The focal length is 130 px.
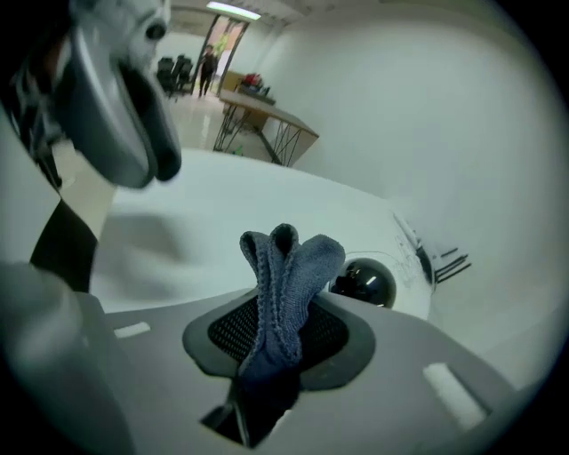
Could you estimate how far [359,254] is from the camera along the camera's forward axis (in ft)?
0.933

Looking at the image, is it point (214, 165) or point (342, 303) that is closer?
point (342, 303)

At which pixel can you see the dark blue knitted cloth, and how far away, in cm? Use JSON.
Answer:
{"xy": [292, 262], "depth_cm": 8.5}

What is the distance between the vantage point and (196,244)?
0.497ft

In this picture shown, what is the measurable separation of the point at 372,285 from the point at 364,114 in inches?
51.32

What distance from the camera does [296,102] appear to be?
141.4 centimetres

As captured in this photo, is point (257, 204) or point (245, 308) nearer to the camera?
point (245, 308)

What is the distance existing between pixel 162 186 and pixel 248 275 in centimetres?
19.6

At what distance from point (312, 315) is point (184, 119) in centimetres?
292.0

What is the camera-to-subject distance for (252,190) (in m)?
0.254

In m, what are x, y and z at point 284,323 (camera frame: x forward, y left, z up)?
(0.071, -0.001, -0.062)

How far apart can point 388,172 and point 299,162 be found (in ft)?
3.216

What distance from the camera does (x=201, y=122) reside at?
175.6 cm

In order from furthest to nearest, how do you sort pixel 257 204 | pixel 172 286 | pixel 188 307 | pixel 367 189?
pixel 367 189 → pixel 257 204 → pixel 172 286 → pixel 188 307

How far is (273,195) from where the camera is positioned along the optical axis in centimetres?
27.3

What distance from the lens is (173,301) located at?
0.344 feet

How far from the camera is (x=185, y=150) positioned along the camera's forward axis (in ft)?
0.771

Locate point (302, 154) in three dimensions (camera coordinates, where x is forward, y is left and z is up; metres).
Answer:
(1.428, -0.230, 0.794)
